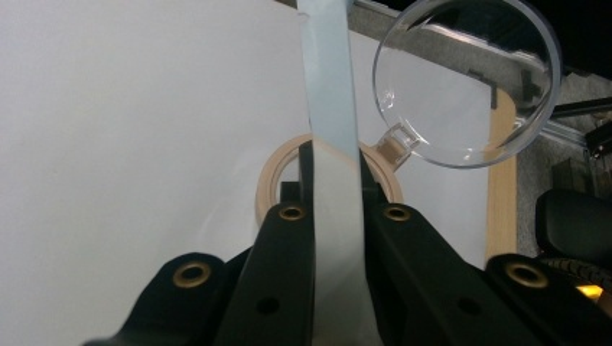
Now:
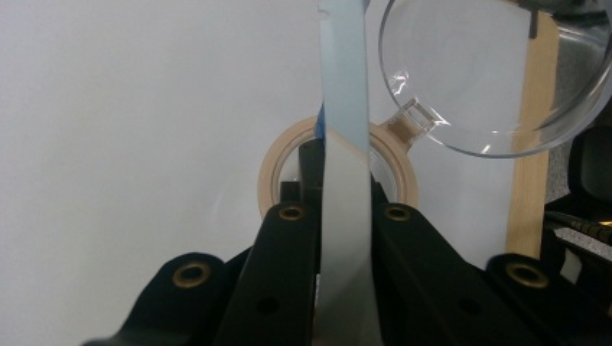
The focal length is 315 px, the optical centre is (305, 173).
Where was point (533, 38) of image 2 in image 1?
[494, 108]
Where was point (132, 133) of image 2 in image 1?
[131, 152]
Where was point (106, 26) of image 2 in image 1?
[122, 60]
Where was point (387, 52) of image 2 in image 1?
[379, 79]
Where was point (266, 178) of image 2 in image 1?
[266, 181]
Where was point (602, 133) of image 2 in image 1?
[560, 194]
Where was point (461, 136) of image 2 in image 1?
[441, 153]
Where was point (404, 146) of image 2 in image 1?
[392, 166]
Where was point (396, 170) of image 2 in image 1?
[384, 186]
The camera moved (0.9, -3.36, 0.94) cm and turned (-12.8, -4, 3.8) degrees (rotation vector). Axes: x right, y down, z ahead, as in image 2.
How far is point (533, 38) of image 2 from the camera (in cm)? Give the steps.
In image 1: (494, 108)
Lens distortion: small
With the camera's turn undone = (494, 108) rotated by (12.8, 4, -3.8) degrees = (535, 9)
Disparity in y = 9 - 38 = -29 px
Pixels from centre = 9 - 173 = -164 px
Depth = (focal length * move down - pixels from centre * move ahead) / disparity = (315 * (-3.36) - (-164) * 0.94) / (-29) = (-1058.4 - (-154.16)) / (-29) = -904.24 / (-29) = 31.2 cm
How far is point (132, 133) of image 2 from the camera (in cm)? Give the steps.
In image 1: (131, 152)
Lens distortion: small
With the camera's turn undone = (131, 152) rotated by (12.8, 4, -3.8) degrees = (150, 92)
Disparity in y = 92 - 133 = -41 px
Pixels from centre = 92 - 173 = -81 px
Depth = (focal length * move down - pixels from centre * move ahead) / disparity = (315 * (-3.36) - (-81) * 0.94) / (-41) = (-1058.4 - (-76.14)) / (-41) = -982.26 / (-41) = 24.0 cm
